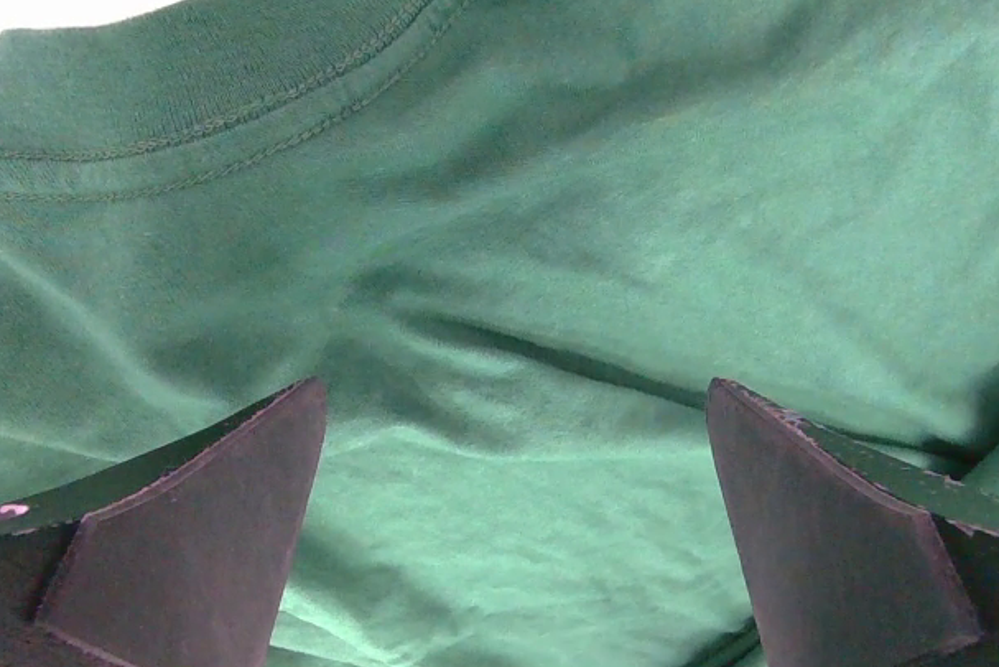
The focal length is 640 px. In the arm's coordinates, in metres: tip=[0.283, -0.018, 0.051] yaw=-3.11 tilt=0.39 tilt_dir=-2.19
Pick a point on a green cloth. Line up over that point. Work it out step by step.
Green cloth: pixel (519, 177)
Spot straight below the gripper: (477, 301)
Gap right in the image ~ 0.012 m
Gap up in the image ~ 0.037 m
Image right, in the arm's axes = (cos(yaw), sin(yaw)) = (cos(-3.11), sin(-3.11)) = (-1.000, -0.032)
Image up, in the arm's axes = (-sin(yaw), cos(yaw)) = (0.032, -1.000)
Move = gap right * image right + gap up * image up = 0.012 * (-1.000, -0.032) + 0.037 * (0.032, -1.000) = (-0.011, -0.037) m
Goal = tip + move = (0.283, -0.018) + (-0.011, -0.037) = (0.272, -0.055) m
Length of the move = sqrt((-0.011)**2 + (-0.037)**2) = 0.039 m
Lined up to begin with (within 0.02 m)? 0.039 >= 0.02, so no
